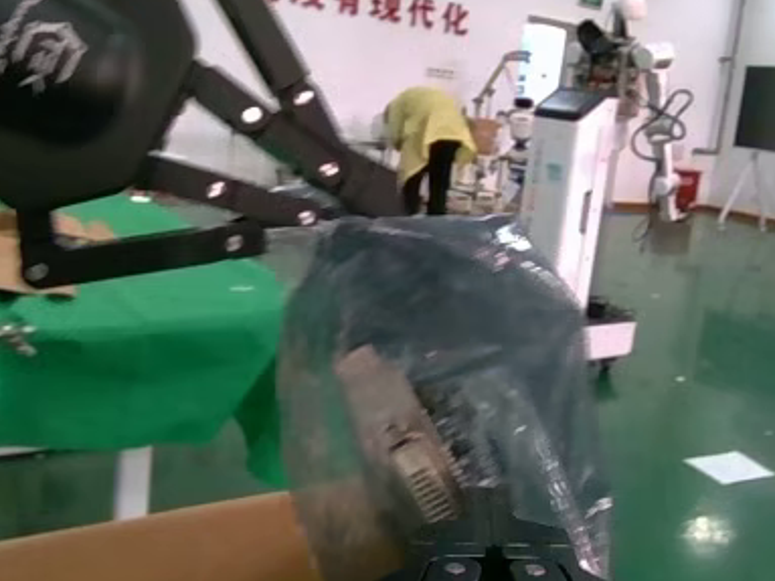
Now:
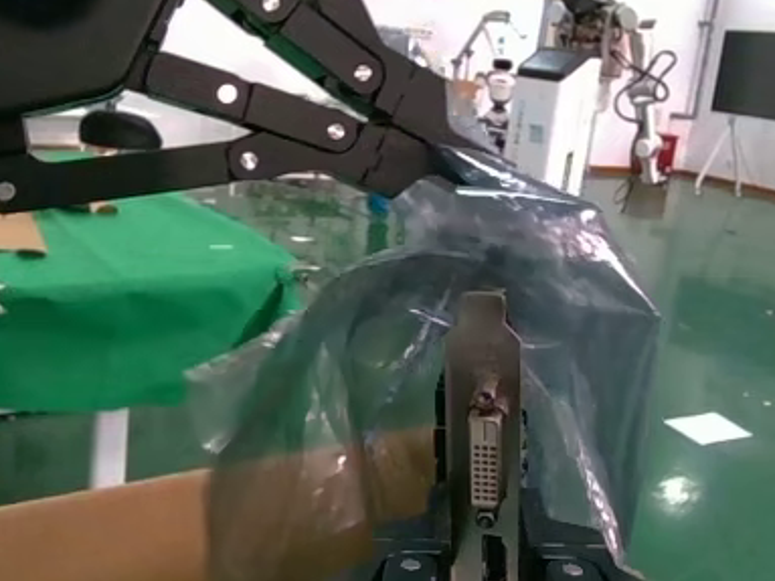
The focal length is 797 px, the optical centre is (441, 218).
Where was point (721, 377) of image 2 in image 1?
[744, 415]
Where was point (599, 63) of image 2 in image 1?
[616, 103]
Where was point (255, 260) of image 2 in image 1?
[276, 301]
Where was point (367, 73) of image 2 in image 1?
[332, 170]
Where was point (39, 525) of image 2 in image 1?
[63, 554]
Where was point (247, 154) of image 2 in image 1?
[234, 237]
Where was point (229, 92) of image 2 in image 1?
[217, 187]
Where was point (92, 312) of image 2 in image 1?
[117, 353]
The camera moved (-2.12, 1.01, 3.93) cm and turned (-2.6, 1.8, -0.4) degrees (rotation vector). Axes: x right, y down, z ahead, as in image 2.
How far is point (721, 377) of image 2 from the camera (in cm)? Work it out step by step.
In image 1: (744, 415)
Lens distortion: small
Corrected for the turn = (744, 415) rotated by (2.6, -1.8, 0.4) degrees = (712, 377)
Shift in x = 712 - 721 = -9 px, too small to triangulate
Depth ≈ 324.2 cm
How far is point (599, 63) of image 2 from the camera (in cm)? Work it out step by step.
In image 1: (616, 103)
Lens distortion: small
Corrected for the turn = (616, 103) rotated by (2.6, -1.8, 0.4) degrees = (592, 68)
Shift in x = 592 - 599 = -7 px, too small to triangulate
Depth ≈ 317.9 cm
